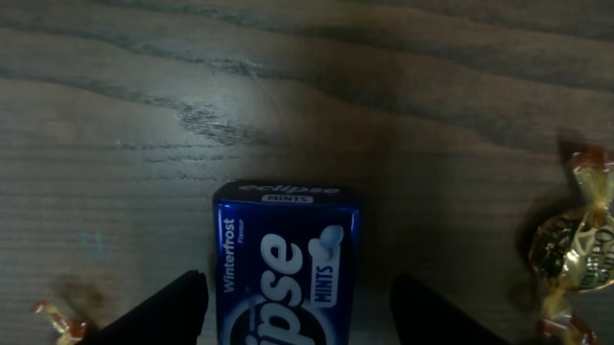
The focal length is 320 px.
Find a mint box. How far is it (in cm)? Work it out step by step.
Location: (286, 259)
Edge pixels: (217, 263), (356, 263)
Span in the image = 356 − 217 = 139 px
Physical span ≈ 3.7 cm
Depth = focal length × physical span ÷ span in the image = 320 × 3.7 ÷ 139 = 8.5 cm
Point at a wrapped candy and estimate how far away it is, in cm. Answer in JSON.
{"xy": [572, 244], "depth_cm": 9.1}
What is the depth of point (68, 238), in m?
0.106
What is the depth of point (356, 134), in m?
0.099
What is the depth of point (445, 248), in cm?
10.5
